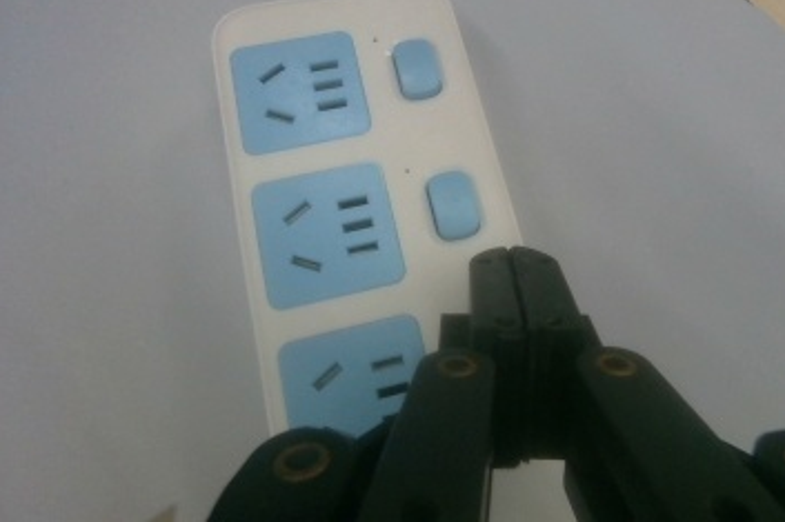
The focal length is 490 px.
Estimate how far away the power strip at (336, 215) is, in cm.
12.7
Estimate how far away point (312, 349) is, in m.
0.12
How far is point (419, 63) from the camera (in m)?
0.14
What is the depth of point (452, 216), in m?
0.13
